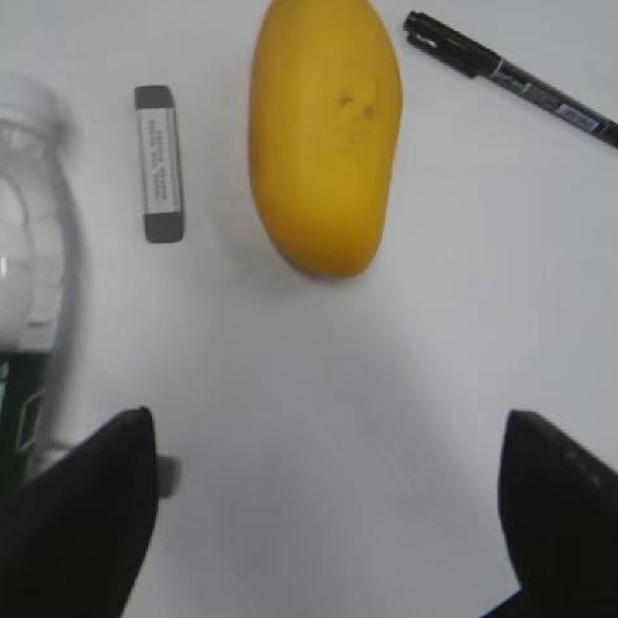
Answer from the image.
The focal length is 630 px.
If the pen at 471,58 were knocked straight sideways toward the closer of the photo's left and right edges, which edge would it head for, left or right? right
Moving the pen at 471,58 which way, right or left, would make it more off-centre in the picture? right
